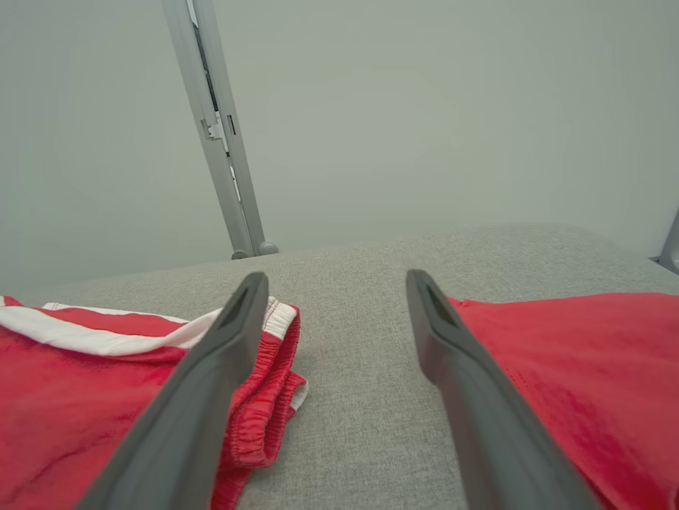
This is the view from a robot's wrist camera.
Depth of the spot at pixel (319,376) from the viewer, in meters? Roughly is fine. 0.24 meters
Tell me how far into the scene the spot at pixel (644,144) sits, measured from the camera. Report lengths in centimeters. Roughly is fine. 70 centimeters
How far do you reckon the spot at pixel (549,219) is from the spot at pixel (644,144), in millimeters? 223 millimeters
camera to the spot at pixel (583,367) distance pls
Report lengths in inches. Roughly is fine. 7 inches
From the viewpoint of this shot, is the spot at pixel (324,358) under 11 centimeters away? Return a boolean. false
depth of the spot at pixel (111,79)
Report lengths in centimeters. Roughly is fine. 56 centimeters
